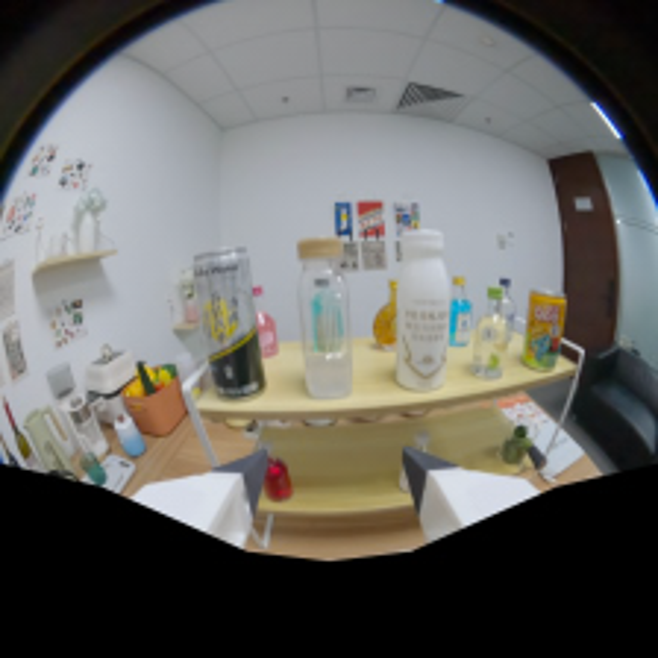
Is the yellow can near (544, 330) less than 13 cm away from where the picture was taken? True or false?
False.
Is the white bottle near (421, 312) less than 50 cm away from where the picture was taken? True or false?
True.
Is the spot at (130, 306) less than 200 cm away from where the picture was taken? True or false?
True.
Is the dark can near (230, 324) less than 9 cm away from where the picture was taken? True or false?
False.
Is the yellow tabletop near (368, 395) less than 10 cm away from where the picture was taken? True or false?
False.
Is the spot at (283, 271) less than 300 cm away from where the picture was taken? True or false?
True.
